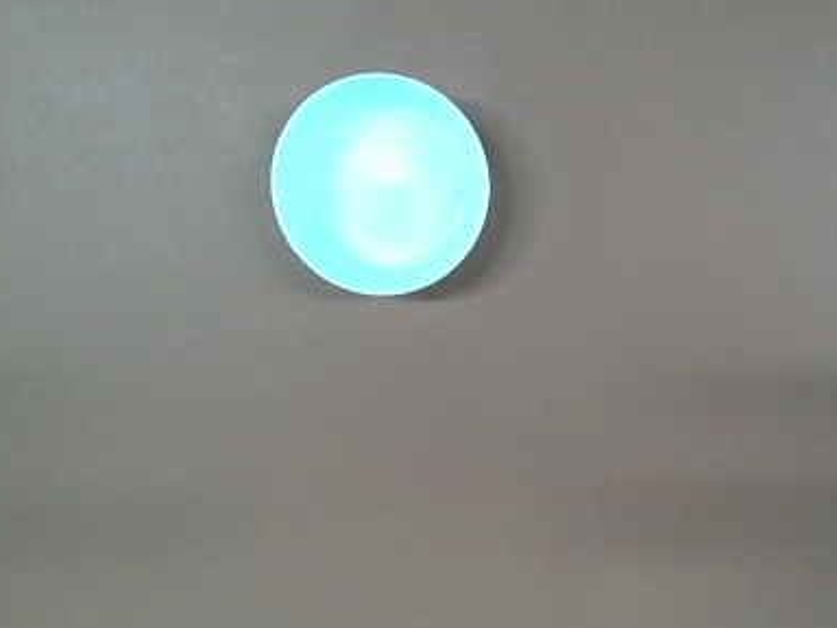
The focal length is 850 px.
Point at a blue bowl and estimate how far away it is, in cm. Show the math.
Pixel: (378, 182)
Edges: (381, 73), (381, 295)
Size in pixels = 295 - 73 = 222 px
True size ~ 12.2 cm
Distance = focal length * true size / size in pixels = 850 * 12.2 / 222 = 46.7 cm
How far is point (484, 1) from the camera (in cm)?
48.6
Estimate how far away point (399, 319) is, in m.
0.517
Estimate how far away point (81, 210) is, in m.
0.504
